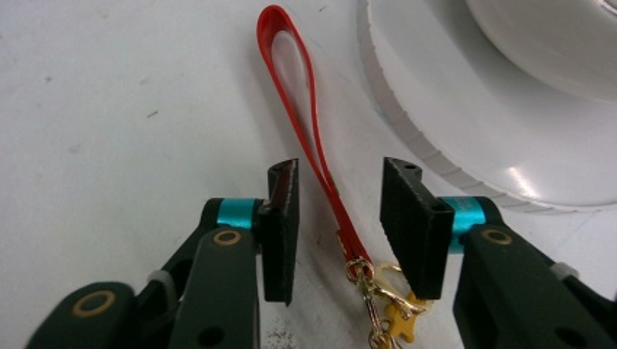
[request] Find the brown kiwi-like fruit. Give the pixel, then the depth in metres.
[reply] brown kiwi-like fruit not visible
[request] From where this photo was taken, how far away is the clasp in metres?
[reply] approx. 0.11 m
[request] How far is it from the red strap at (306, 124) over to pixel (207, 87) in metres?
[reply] approx. 0.04 m
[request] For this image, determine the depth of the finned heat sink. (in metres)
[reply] not visible
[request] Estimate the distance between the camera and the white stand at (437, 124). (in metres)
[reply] approx. 0.13 m
